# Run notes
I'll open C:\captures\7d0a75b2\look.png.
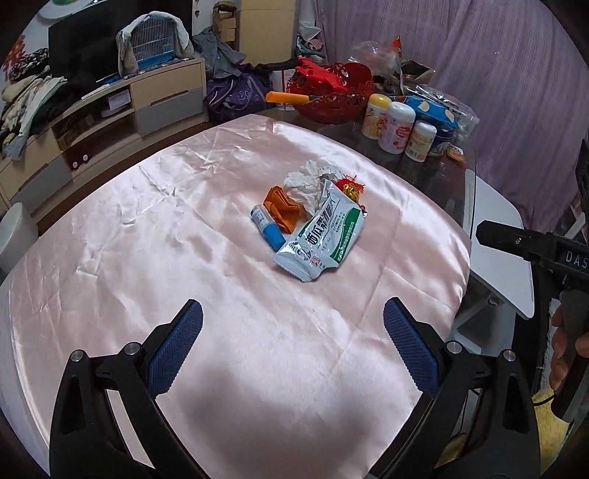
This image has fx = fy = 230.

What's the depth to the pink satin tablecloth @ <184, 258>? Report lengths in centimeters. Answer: 22.2 centimetres
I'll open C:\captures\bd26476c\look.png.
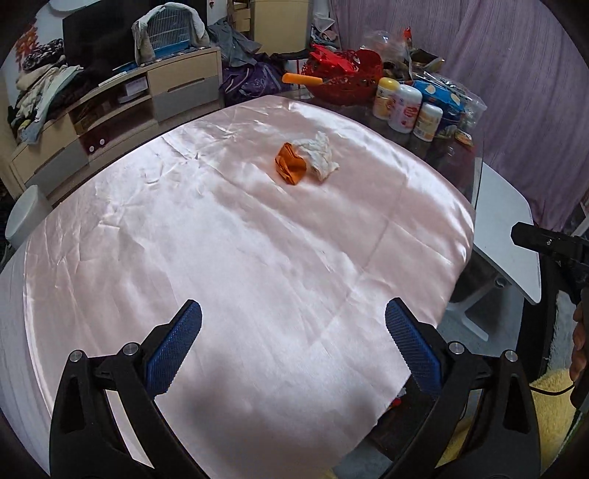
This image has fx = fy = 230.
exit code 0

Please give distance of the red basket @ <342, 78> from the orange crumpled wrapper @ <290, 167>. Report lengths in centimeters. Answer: 28.6 centimetres
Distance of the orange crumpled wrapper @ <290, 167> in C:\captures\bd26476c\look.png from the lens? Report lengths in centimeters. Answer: 27.7 centimetres
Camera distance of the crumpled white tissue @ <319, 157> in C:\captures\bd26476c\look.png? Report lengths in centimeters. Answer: 26.6 centimetres
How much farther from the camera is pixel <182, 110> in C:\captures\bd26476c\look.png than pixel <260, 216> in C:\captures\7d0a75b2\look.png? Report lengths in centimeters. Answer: 90.0 centimetres
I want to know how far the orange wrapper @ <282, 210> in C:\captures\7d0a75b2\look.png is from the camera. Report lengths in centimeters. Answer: 24.6 centimetres
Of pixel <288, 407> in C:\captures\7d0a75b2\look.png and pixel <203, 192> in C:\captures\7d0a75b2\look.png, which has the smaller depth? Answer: Pixel <288, 407> in C:\captures\7d0a75b2\look.png
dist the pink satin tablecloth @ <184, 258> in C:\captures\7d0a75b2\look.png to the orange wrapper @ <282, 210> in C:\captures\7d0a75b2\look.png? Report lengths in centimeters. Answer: 11.9 centimetres
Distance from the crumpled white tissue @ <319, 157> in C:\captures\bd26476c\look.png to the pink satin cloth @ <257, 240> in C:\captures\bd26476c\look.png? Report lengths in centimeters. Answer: 12.8 centimetres
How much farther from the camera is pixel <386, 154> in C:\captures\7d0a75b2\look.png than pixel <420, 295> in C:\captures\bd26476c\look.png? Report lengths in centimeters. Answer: 22.3 centimetres
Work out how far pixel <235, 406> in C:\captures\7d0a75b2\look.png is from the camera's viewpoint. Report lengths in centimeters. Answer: 14.0 centimetres
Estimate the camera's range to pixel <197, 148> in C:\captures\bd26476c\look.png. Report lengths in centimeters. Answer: 32.7 centimetres
